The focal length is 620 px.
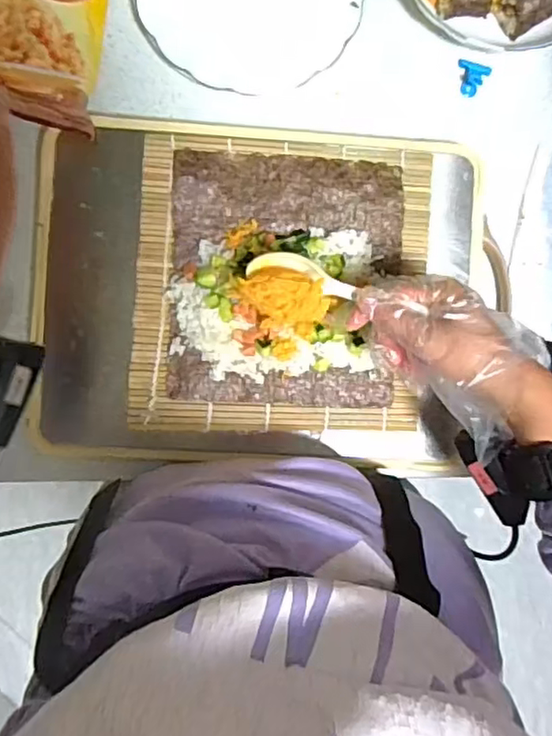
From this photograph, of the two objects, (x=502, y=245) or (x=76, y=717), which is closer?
(x=76, y=717)

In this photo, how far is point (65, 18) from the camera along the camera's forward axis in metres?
0.463

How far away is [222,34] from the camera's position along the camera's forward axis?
513 mm

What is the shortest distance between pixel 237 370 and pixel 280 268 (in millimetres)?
96

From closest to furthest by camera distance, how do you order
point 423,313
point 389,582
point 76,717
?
point 76,717, point 389,582, point 423,313

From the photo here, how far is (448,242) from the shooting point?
515 millimetres

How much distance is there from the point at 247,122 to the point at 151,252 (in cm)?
14.4

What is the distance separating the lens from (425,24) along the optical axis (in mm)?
526

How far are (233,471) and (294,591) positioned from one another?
0.136m

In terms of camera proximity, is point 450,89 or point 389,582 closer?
point 389,582

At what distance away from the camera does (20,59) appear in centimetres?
45.6

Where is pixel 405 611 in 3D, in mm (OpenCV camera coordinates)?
(71, 133, 349)

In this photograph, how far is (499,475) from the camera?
1.434 feet

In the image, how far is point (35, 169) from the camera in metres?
0.505

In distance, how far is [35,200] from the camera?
504mm

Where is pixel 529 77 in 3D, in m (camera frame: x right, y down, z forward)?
(0.225, -0.258, 0.529)

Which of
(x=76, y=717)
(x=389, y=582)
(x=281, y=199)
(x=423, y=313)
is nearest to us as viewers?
(x=76, y=717)

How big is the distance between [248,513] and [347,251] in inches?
8.72

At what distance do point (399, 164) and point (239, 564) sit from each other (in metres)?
0.339

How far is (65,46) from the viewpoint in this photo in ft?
1.509

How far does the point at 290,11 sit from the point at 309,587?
0.461 metres

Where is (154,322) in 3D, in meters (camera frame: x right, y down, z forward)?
(-0.098, -0.038, 0.498)

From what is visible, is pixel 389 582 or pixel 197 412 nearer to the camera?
pixel 389 582
